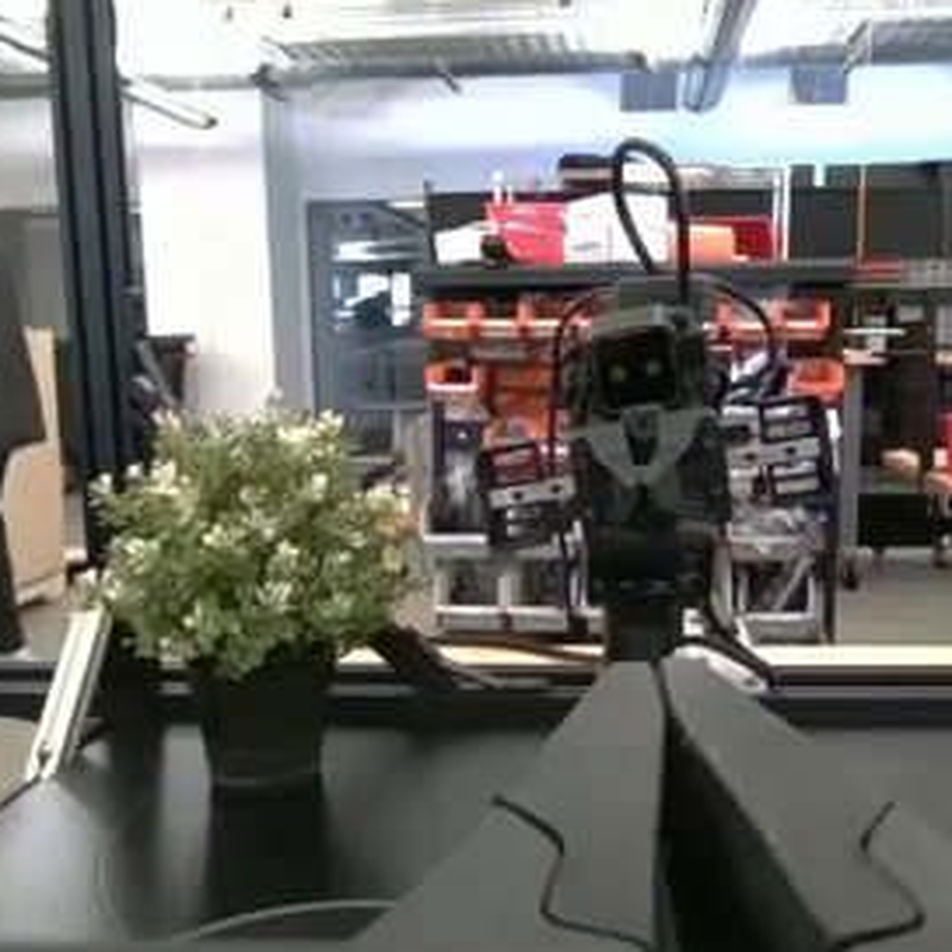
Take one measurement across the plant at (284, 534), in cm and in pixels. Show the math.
Actual size ≈ 15.4 cm
Edge pixels: (108, 561), (402, 516)
Apparent size = √((402 − 108)² + (561 − 516)²) = 297 px
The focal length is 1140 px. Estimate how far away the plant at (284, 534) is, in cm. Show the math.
Depth = focal length × actual size / apparent size = 1140 × 15.4 / 297 = 59.1 cm
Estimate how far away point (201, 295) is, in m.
4.91
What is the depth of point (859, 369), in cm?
244.8
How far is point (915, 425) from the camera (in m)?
2.59
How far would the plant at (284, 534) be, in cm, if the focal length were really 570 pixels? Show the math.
Depth = focal length × actual size / apparent size = 570 × 15.4 / 297 = 29.6 cm
